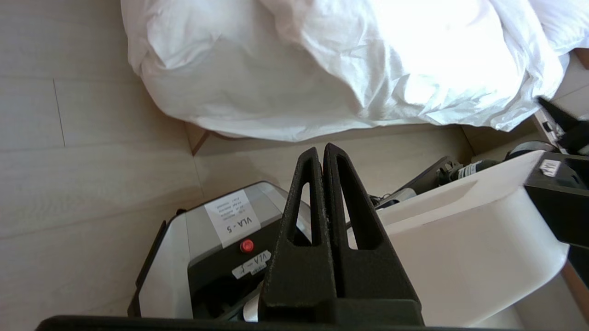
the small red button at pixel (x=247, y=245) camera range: 64.2 centimeters
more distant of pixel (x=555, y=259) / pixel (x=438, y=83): pixel (x=438, y=83)
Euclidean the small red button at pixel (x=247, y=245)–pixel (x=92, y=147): 47.6 centimeters
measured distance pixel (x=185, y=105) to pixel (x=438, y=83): 60.0 centimeters
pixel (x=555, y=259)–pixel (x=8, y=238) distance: 86.0 centimeters
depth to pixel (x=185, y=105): 53.1 centimeters
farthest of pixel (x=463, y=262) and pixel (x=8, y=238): pixel (x=8, y=238)
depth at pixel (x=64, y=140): 70.9 centimeters
